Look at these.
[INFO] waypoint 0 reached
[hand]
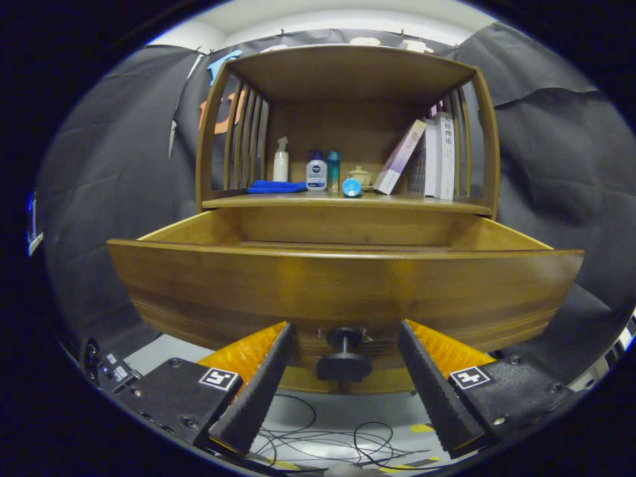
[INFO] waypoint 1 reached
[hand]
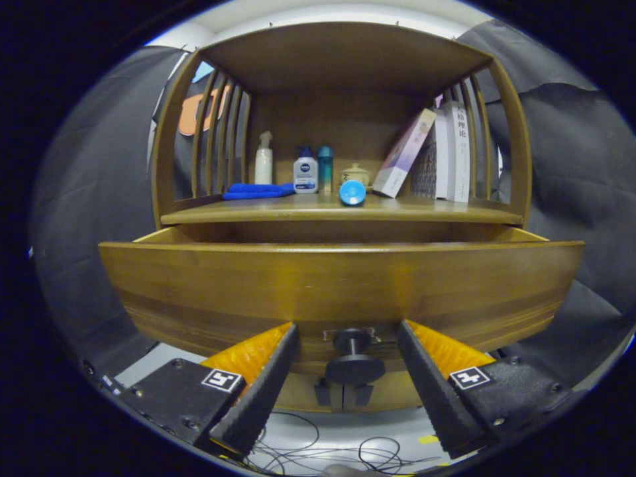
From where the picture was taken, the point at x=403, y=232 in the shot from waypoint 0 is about 425 millimeters away.
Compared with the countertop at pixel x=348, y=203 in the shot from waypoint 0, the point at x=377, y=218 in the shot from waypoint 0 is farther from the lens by 101 millimeters.
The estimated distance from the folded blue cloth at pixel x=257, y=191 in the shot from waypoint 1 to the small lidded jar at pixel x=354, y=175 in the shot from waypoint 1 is 218 millimeters.
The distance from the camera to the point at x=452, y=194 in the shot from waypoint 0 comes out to 430 millimeters.
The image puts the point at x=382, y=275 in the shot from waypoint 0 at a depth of 122 millimeters.
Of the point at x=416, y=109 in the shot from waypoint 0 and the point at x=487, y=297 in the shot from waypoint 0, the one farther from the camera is the point at x=416, y=109 in the shot from waypoint 0.
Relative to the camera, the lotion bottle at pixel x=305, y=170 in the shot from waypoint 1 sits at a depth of 502 millimeters.
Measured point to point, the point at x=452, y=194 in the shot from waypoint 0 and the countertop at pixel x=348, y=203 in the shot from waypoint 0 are 302 millimeters apart.
